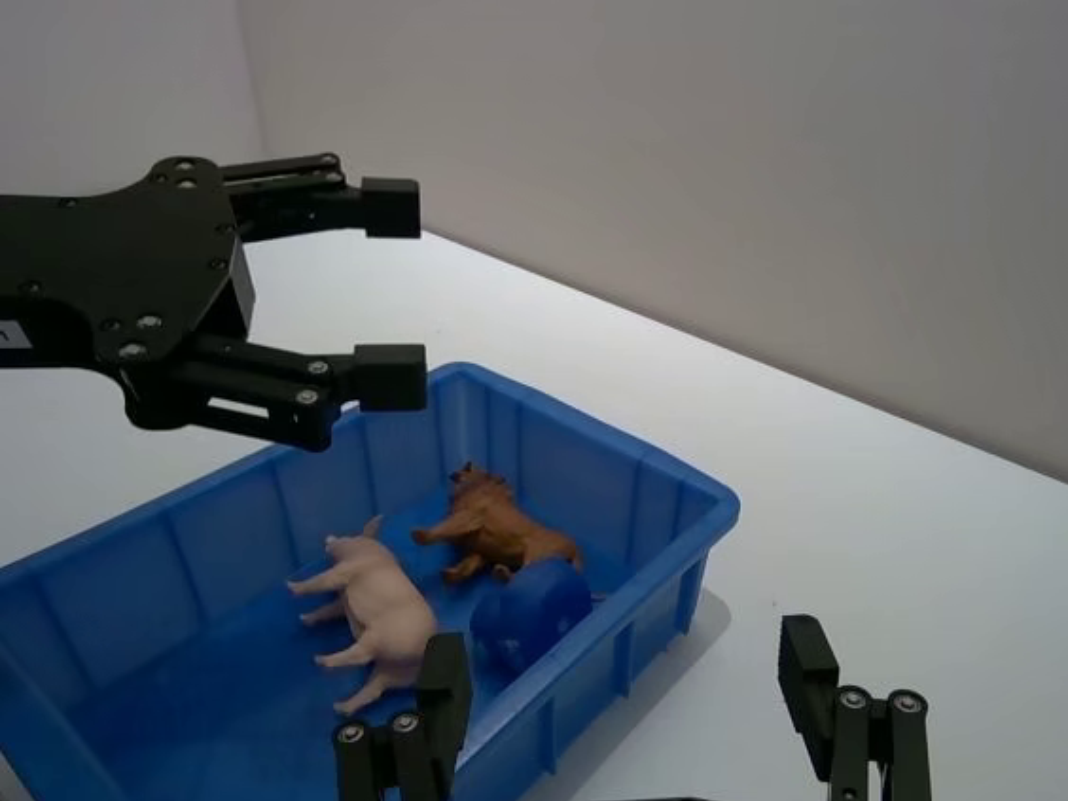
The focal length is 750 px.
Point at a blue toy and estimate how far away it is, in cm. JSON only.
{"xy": [519, 620], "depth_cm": 29.4}
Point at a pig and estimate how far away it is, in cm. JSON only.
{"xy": [392, 623], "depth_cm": 30.4}
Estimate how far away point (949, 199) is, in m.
0.43
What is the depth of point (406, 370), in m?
0.20
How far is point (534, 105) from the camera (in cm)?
58.7
